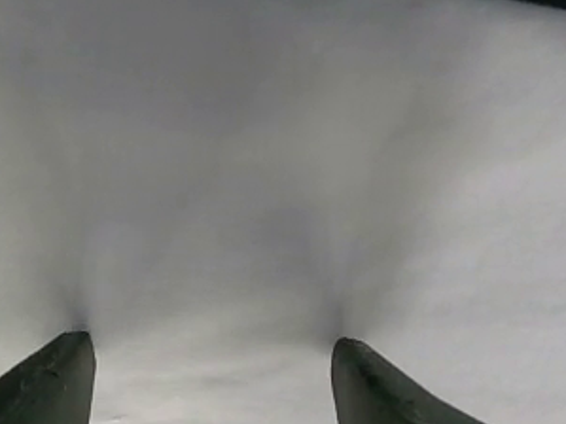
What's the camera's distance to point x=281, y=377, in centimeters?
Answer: 16.2 centimeters
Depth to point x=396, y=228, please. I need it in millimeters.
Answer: 142 millimeters
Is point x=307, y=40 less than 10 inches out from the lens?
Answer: yes
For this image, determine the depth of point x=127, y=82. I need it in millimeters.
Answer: 124 millimeters
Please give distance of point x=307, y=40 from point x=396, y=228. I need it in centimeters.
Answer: 4.1 centimeters
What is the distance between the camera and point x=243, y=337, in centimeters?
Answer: 15.5 centimeters
